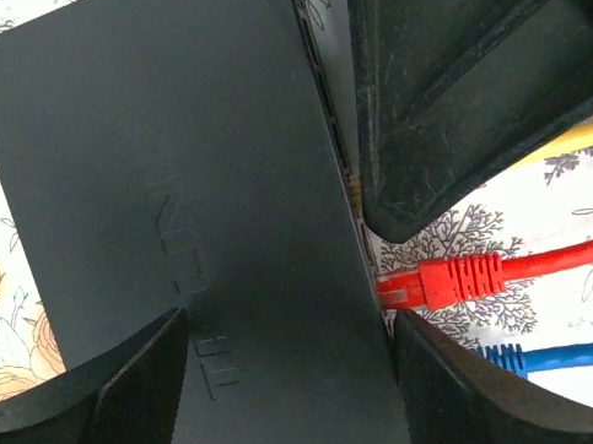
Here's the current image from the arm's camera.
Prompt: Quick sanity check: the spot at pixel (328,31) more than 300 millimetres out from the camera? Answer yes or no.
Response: no

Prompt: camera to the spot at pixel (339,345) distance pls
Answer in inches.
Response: About 5.6 inches from the camera.

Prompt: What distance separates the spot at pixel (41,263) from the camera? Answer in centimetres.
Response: 15.7 centimetres from the camera.

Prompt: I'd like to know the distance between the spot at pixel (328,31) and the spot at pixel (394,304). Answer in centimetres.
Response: Looks like 8.3 centimetres.

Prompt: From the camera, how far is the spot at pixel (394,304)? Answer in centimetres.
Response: About 15.0 centimetres from the camera.

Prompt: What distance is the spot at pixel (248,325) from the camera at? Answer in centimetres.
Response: The spot at pixel (248,325) sits about 14.7 centimetres away.

